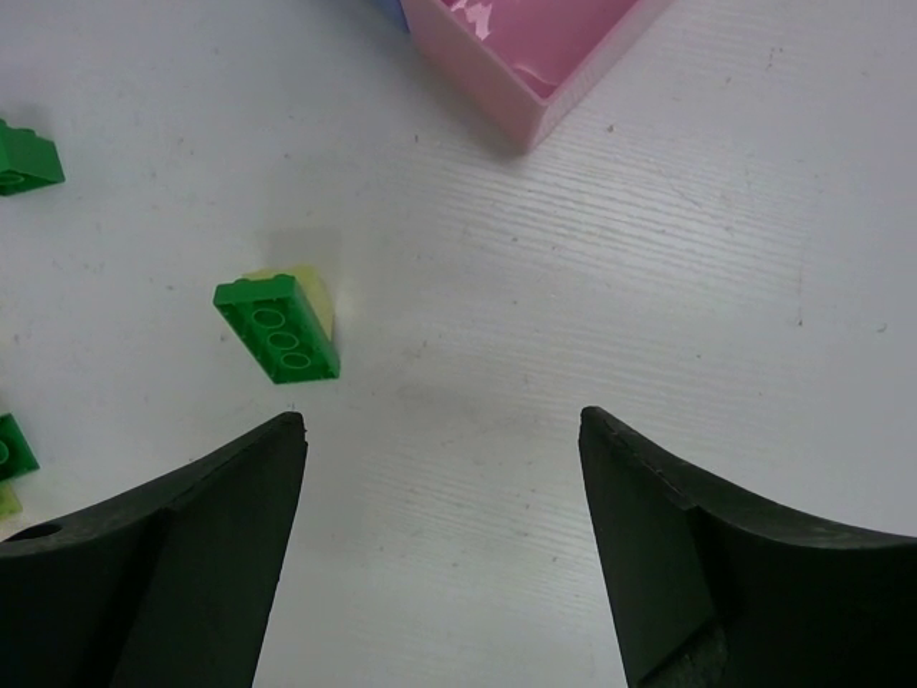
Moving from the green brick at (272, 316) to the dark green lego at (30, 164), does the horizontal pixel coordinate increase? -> No
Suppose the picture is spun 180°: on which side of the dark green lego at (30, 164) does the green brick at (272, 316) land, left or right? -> Left
